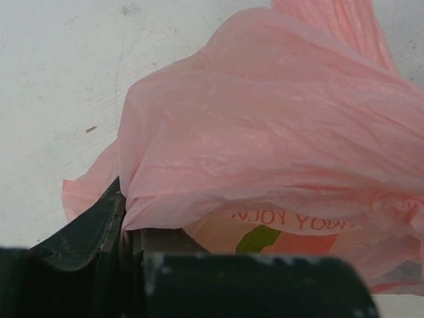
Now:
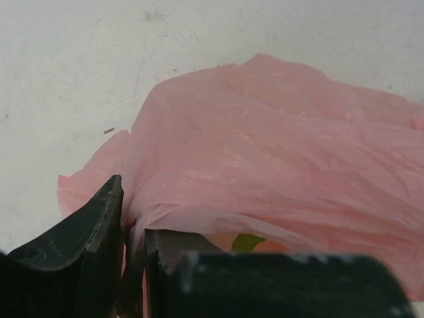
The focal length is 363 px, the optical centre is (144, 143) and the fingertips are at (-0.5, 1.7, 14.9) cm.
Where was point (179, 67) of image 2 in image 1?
[158, 60]
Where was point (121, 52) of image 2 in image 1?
[100, 48]
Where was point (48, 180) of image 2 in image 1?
[33, 182]
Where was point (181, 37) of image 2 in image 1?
[159, 29]
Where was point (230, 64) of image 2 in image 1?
[204, 47]
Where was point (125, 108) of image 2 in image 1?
[106, 105]
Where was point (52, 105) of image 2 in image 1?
[33, 106]
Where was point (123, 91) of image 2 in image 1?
[103, 88]
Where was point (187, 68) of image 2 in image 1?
[167, 60]
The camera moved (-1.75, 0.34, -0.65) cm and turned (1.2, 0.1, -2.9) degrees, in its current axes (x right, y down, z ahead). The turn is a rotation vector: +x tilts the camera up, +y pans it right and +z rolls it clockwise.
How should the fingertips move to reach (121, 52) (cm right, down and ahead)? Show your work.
In image 1: (100, 48)
Lens distortion: small
With the camera's turn undone = (100, 48) rotated by (-1.2, -0.1, 2.9) degrees = (104, 54)
Disparity in x = 104 - 121 = -17 px
Pixels from centre = 104 - 144 = -40 px
Depth = (focal length · move right - pixels from centre · move ahead) / disparity = (363 · (-1.75) - (-40) · (-0.65)) / (-17) = (-635.25 - 26) / (-17) = -661.25 / (-17) = 38.9 cm
Right of the camera = (x - centre x) · depth / focal length = (121 - 144) · 38.9 / 363 = -2.5 cm
Down from the camera = (y - centre y) · depth / focal length = (52 - 143) · 38.9 / 363 = -9.8 cm
Offset = (right, down, depth) - fingertips = (-2.5, -9.8, 38.9) - (-0.5, 1.7, 14.9) = (-2.0, -11.5, 24.0) cm
Would closing now pinch that exact spot? no
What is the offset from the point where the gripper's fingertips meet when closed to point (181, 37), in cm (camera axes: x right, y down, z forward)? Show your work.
In image 1: (159, 29)
Lens distortion: small
With the camera's turn undone = (159, 29) rotated by (-1.2, -0.1, 2.9) degrees = (164, 38)
Disparity in x = 164 - 181 = -17 px
Pixels from centre = 164 - 144 = 20 px
Depth = (focal length · move right - pixels from centre · move ahead) / disparity = (363 · (-1.75) - 20 · (-0.65)) / (-17) = (-635.25 - (-13)) / (-17) = -622.25 / (-17) = 36.6 cm
Right of the camera = (x - centre x) · depth / focal length = (181 - 144) · 36.6 / 363 = 3.7 cm
Down from the camera = (y - centre y) · depth / focal length = (37 - 143) · 36.6 / 363 = -10.7 cm
Offset = (right, down, depth) - fingertips = (3.7, -10.7, 36.6) - (-0.5, 1.7, 14.9) = (4.2, -12.4, 21.7) cm
Would closing now pinch that exact spot? no
